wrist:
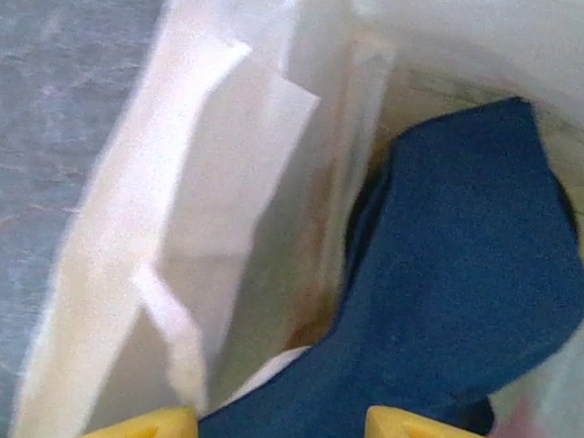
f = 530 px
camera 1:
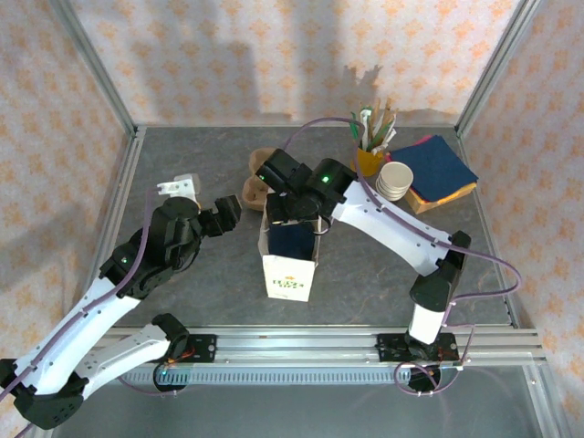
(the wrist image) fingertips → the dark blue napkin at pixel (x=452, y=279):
9.5 centimeters.
